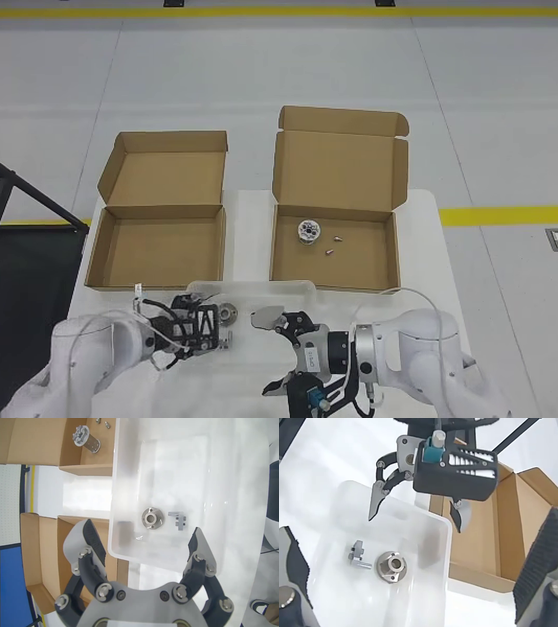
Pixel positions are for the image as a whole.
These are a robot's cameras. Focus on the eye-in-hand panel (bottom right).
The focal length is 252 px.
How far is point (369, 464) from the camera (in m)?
0.495
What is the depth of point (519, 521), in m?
0.578
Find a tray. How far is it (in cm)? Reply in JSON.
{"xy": [417, 622], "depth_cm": 39.7}
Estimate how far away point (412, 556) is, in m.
0.460
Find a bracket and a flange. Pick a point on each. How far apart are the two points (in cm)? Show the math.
Bracket: pixel (358, 556), depth ≈ 40.3 cm
Flange: pixel (392, 566), depth ≈ 41.5 cm
Difference across the image ≈ 5.5 cm
Depth difference = 41.5 - 40.3 = 1.2 cm
Distance = √(difference across the image² + depth difference²) = √(5.5² + 1.2²) = 5.6 cm
